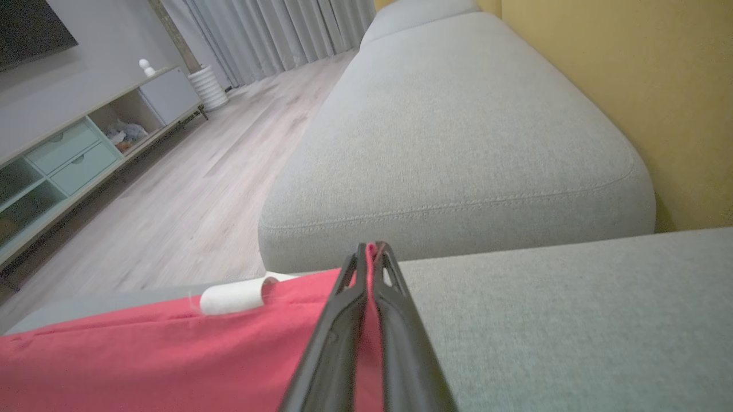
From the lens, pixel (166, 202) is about 1.50 metres away.
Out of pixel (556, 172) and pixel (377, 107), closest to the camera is pixel (556, 172).
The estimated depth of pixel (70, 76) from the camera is 1.85 metres.
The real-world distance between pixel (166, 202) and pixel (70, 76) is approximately 1.40 metres.
